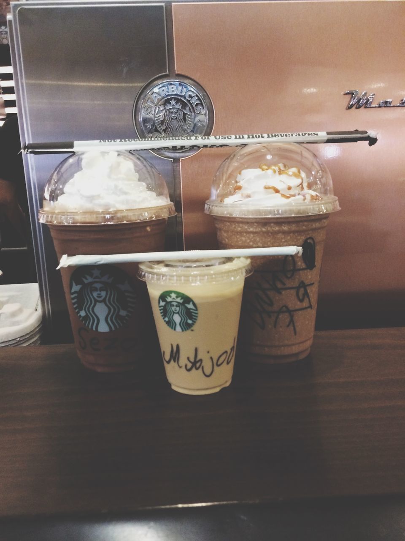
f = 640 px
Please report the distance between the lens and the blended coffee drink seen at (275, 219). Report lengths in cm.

about 45.7 centimetres

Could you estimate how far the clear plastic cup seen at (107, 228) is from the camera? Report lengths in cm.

about 45.6 centimetres

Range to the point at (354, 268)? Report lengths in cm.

about 60.0 centimetres

